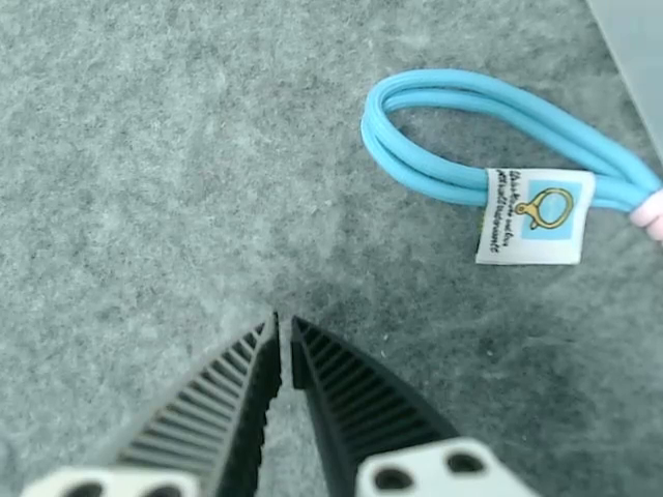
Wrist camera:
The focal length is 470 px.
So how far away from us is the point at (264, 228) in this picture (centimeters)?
15.9
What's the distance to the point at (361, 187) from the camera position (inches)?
6.0
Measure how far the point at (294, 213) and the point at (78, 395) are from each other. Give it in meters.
0.097
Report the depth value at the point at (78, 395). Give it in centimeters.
16.2
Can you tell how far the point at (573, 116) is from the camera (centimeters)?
14.4
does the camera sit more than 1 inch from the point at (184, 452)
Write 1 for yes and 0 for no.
1
